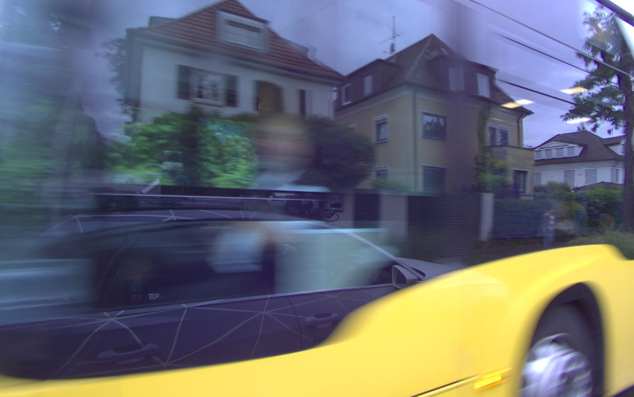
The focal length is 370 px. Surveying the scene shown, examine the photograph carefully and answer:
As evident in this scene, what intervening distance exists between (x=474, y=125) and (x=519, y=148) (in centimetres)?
490

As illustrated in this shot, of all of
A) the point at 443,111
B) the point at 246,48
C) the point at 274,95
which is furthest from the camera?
the point at 443,111

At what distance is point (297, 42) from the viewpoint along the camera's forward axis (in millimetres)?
1275

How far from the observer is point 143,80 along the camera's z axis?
3.55 ft

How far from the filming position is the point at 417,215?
146 centimetres

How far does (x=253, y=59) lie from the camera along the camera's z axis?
3.65 ft

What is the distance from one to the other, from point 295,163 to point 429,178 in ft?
2.04

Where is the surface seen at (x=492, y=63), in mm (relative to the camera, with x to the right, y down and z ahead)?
(846, -622, 1759)

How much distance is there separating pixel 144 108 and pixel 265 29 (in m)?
0.44

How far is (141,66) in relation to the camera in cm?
109

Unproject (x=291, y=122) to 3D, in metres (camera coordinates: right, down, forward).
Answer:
(-0.11, -0.30, 1.54)

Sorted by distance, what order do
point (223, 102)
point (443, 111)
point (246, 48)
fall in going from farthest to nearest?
point (443, 111) > point (246, 48) > point (223, 102)

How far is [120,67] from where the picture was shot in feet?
3.39

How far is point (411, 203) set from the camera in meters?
1.35

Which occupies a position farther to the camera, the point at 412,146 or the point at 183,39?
the point at 412,146

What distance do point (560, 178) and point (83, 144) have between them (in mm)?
7326

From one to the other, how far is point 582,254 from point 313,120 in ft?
6.37

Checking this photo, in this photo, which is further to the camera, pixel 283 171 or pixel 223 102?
pixel 283 171

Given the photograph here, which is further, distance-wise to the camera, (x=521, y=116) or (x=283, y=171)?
(x=521, y=116)

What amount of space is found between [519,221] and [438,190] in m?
1.08

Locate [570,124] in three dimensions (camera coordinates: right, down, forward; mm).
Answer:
(3786, -1052, 5401)

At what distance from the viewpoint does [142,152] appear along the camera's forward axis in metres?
1.09

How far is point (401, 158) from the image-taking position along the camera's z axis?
5.44 feet
